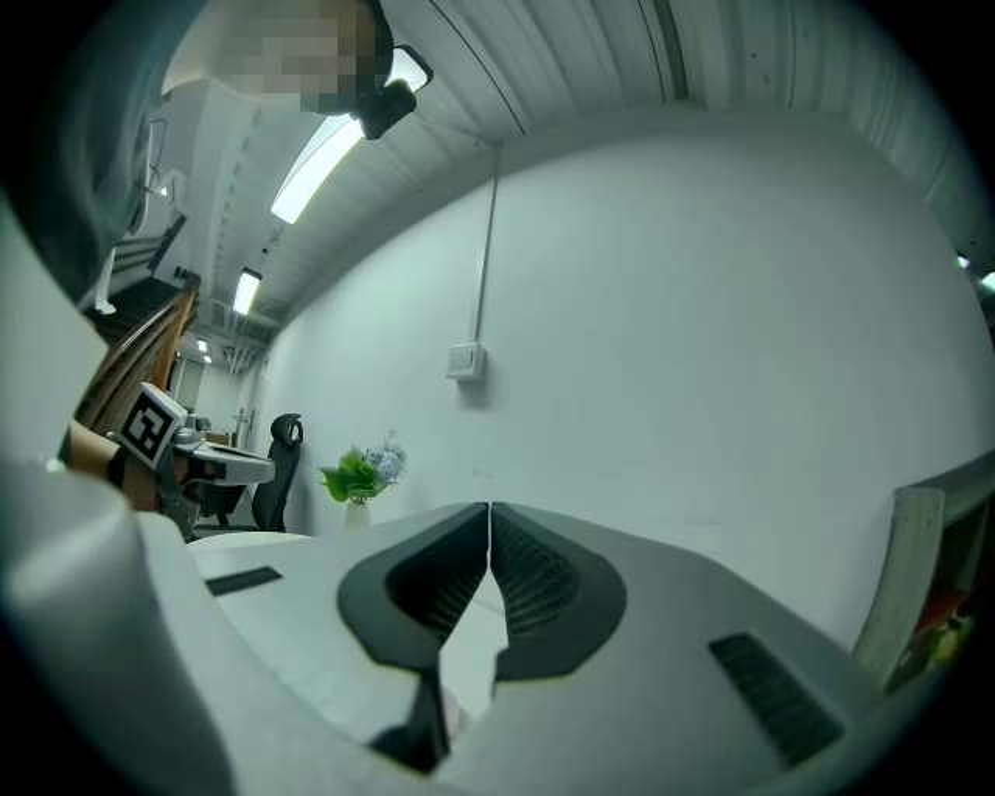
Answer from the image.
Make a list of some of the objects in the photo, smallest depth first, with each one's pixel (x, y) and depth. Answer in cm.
flower bouquet: [359, 478]; 45.2 cm
white vase: [356, 516]; 46.8 cm
white wall switch box: [467, 361]; 57.2 cm

